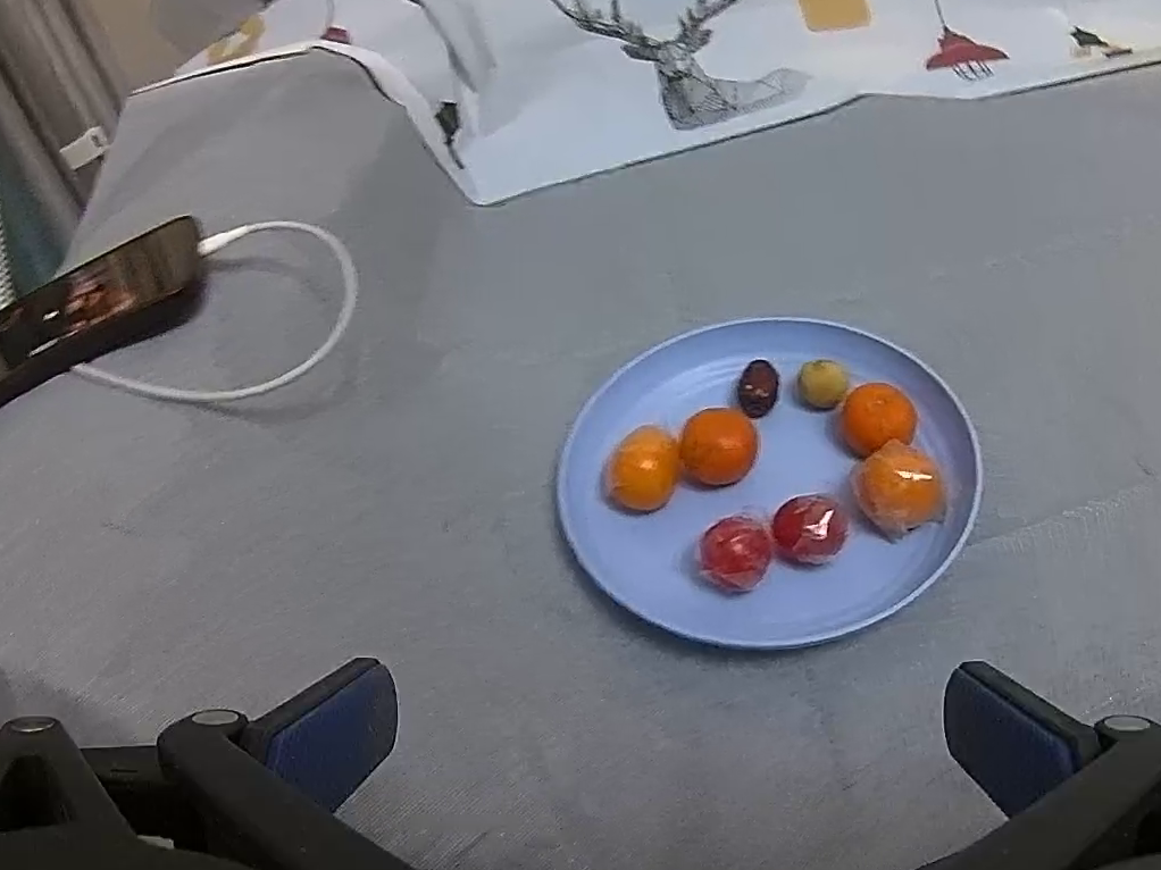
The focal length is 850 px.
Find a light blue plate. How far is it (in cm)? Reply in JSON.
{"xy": [611, 582], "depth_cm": 36.5}
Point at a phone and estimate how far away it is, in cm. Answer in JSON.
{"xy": [72, 315], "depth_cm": 31.0}
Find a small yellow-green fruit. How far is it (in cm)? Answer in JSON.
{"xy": [821, 383], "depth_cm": 42.5}
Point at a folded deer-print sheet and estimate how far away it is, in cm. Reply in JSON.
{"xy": [816, 2], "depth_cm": 67.1}
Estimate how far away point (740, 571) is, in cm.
36.2
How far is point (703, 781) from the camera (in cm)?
32.0
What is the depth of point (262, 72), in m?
0.474
